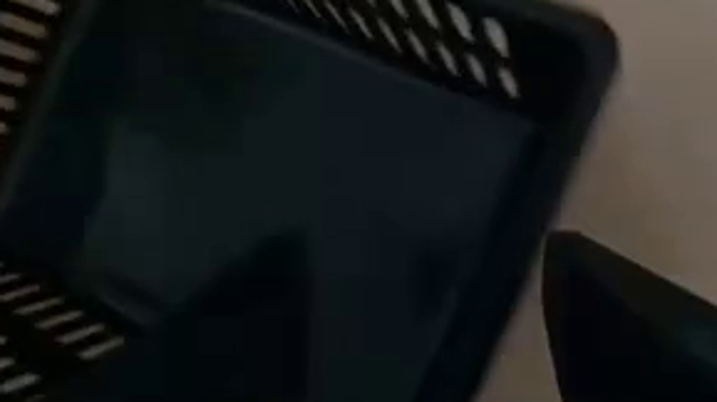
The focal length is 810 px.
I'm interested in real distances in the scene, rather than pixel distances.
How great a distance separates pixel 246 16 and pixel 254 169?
0.038 m

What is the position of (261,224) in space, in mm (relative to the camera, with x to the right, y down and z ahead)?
(-23, 5, 190)

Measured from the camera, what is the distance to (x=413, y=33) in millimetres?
153

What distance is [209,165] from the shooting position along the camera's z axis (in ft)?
0.641

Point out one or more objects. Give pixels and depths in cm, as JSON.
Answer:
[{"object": "black basket", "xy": [189, 152], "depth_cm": 19.7}]

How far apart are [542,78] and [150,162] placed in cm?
10.3

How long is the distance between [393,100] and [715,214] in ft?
0.234

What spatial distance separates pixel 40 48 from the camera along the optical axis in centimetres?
20.6

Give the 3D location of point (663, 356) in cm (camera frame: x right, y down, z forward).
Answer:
(2.8, 1.4, 7.5)

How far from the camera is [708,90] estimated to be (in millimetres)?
161

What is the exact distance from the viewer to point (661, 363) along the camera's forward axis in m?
0.075

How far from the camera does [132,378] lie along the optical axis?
6.7 cm

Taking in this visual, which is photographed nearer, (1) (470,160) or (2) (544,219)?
(2) (544,219)

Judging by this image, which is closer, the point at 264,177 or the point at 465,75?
the point at 465,75

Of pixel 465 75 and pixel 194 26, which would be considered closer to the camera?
pixel 465 75

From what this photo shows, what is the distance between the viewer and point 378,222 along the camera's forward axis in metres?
0.180

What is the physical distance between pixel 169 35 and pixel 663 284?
147mm

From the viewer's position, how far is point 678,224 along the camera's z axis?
163mm
